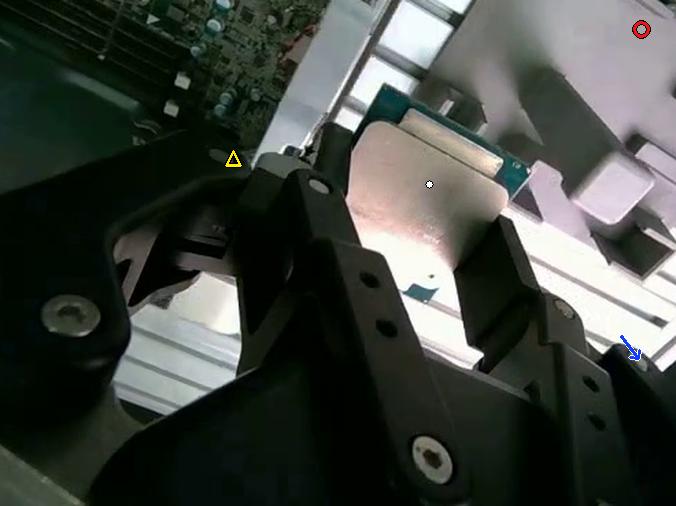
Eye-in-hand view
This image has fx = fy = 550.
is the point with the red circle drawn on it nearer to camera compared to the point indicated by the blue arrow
no

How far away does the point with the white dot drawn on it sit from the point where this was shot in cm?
14.2

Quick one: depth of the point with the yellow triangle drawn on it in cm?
11.2

